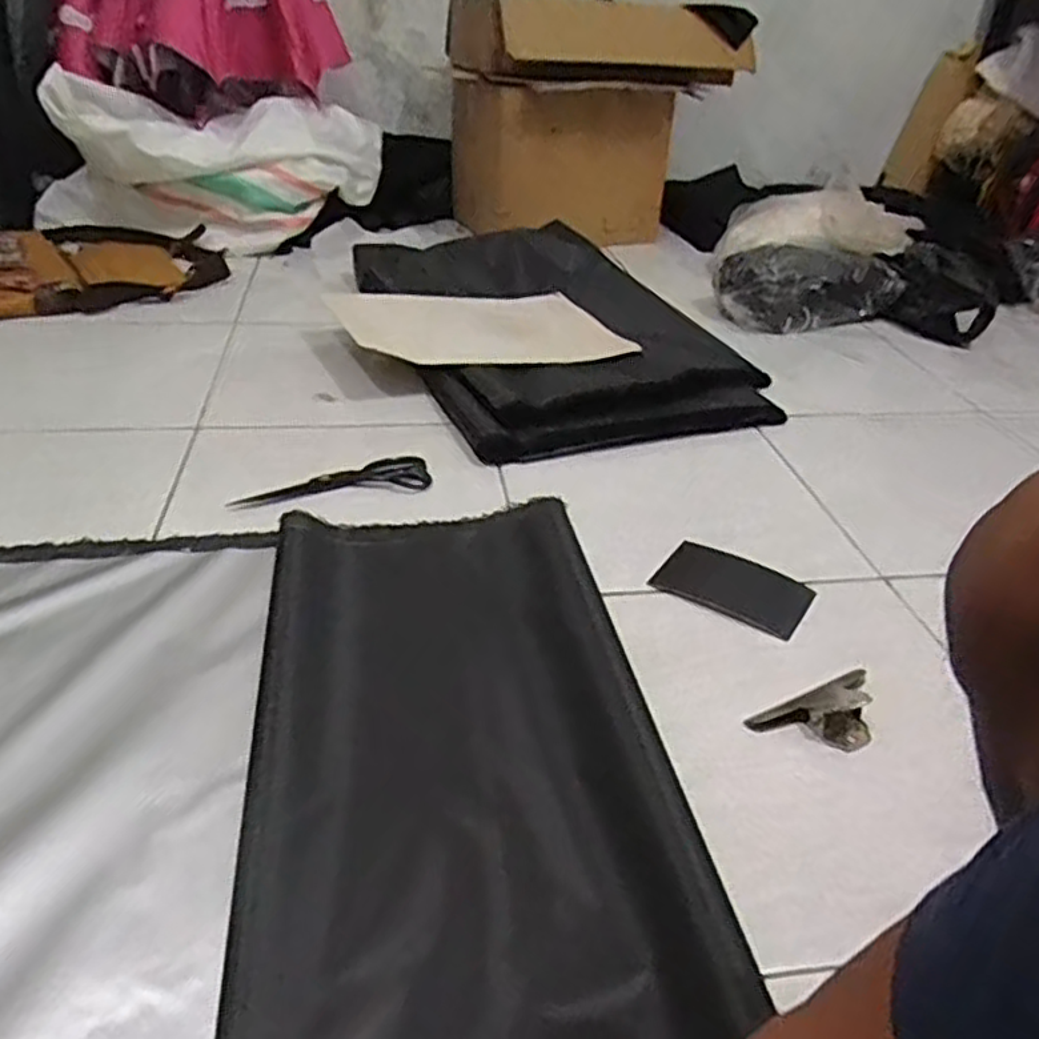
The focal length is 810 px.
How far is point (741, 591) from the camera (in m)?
0.893
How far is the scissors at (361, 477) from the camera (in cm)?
100.3
